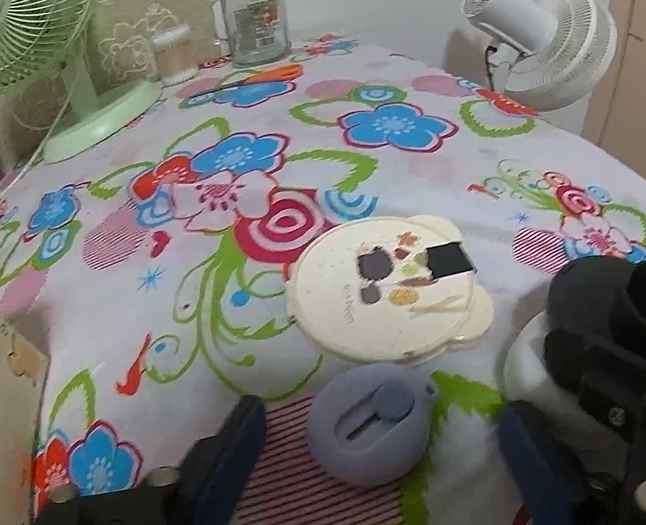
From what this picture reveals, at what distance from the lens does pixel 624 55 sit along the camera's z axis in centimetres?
70.5

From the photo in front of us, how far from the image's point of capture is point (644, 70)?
2.193 ft

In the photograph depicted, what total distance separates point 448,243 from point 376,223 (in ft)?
0.113

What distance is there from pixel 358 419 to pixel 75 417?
0.412 feet

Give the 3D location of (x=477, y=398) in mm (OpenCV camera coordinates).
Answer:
(51, 46, 114)

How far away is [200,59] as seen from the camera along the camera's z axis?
50.1cm

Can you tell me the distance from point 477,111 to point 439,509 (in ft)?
0.896

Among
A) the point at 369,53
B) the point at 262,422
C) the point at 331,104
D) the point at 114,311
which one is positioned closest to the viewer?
the point at 262,422

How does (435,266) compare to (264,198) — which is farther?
(264,198)

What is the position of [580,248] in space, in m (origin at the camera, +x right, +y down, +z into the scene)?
(0.123, -0.009, 0.153)

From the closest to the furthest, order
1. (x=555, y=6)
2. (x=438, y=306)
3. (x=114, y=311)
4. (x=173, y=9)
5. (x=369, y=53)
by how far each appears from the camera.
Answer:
(x=438, y=306) < (x=114, y=311) < (x=369, y=53) < (x=173, y=9) < (x=555, y=6)

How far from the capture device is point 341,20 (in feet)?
1.837

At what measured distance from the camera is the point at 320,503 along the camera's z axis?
0.326 feet

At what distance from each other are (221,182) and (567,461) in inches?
8.98

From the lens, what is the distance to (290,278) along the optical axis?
165mm

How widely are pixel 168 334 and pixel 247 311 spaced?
0.122 ft

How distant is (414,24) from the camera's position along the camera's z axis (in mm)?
613

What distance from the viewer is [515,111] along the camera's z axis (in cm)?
26.2

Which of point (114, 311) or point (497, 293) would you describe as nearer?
point (497, 293)

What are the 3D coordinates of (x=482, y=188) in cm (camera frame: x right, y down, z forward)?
(8.6, -4.2, 19.3)

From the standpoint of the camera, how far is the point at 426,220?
0.167 m

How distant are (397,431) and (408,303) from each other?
5.0 centimetres

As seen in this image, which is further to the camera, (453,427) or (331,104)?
(331,104)
